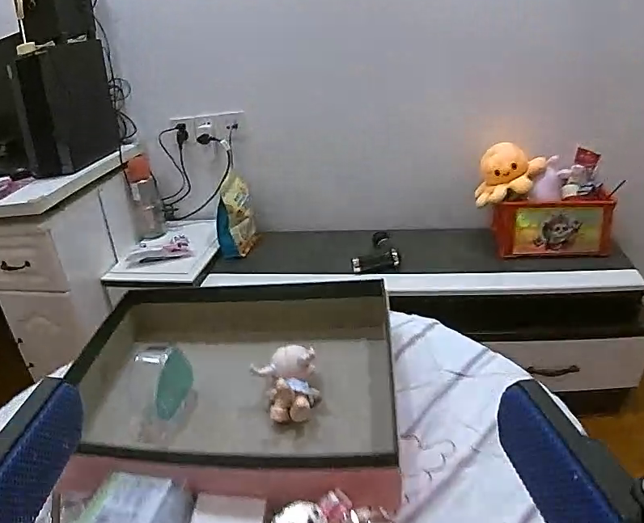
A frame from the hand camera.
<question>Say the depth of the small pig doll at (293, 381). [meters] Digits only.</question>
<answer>0.41</answer>
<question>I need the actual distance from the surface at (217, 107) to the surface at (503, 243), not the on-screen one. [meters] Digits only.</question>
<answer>0.91</answer>
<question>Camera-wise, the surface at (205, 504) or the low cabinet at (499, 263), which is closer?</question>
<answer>surface at (205, 504)</answer>
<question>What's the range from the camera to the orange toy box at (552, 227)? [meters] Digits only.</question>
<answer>1.20</answer>
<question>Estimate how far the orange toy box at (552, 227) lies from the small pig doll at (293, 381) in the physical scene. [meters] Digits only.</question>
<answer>1.03</answer>
